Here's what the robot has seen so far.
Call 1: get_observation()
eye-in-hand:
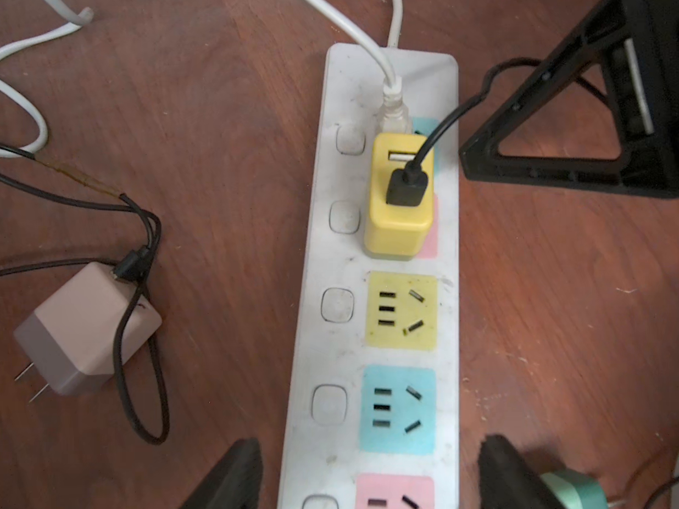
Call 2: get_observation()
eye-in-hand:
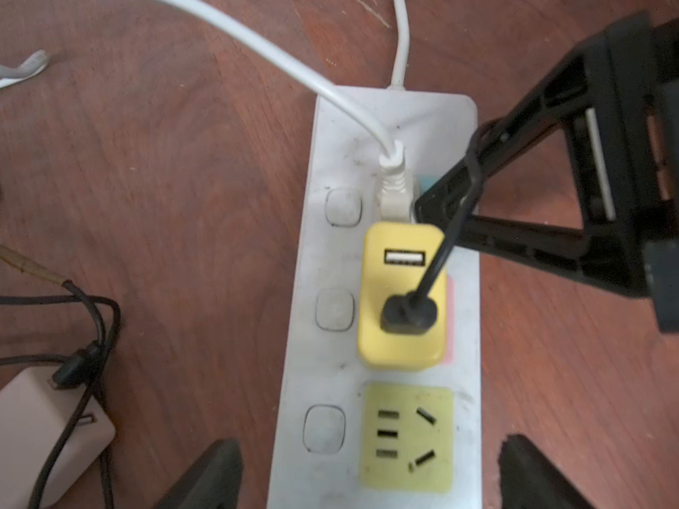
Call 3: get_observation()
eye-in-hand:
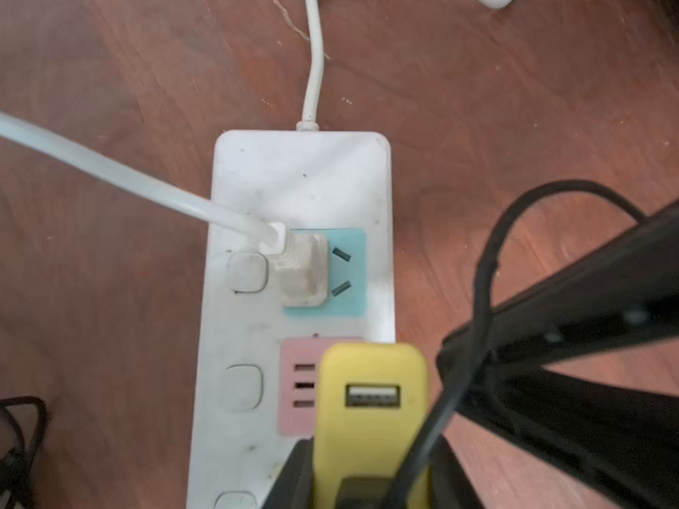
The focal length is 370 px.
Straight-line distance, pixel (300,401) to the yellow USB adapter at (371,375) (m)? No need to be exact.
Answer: About 0.07 meters, straight-line.
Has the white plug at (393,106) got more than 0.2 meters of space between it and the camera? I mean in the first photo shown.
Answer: No
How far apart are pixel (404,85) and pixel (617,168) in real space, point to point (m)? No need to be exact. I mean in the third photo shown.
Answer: approx 0.12 meters
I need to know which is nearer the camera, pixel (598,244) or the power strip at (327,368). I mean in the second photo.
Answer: Pixel (598,244).
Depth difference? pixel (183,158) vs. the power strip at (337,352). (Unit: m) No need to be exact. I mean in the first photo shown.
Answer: Looks like 0.06 meters.
